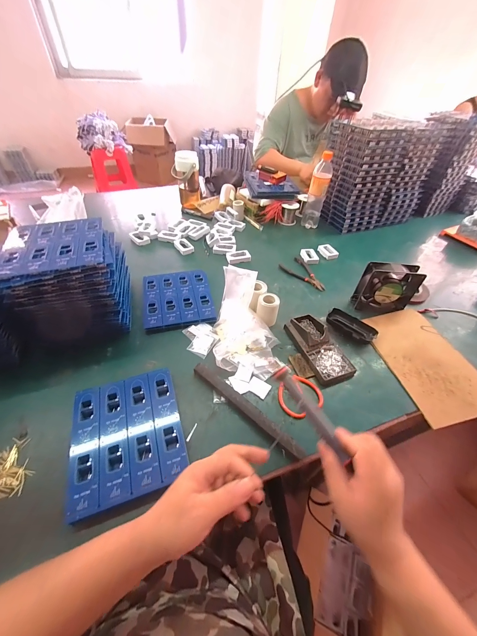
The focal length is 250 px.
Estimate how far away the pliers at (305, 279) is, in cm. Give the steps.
Edge pixels: (278, 264), (325, 289)
True size parallel to the image plane ≈ 15.3 cm
Size in the image = sqrt((325 - 278)^2 + (289 - 264)^2) = 53 px
Depth = focal length * true size / size in the image = 250 * 15.3 / 53 = 72.2 cm
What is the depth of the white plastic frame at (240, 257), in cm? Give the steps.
Edge pixels: (226, 259), (250, 254)
True size parallel to the image plane ≈ 7.7 cm
Size in the image = sqrt((250 - 226)^2 + (259 - 254)^2) = 25 px
Depth = focal length * true size / size in the image = 250 * 7.7 / 25 = 77.0 cm
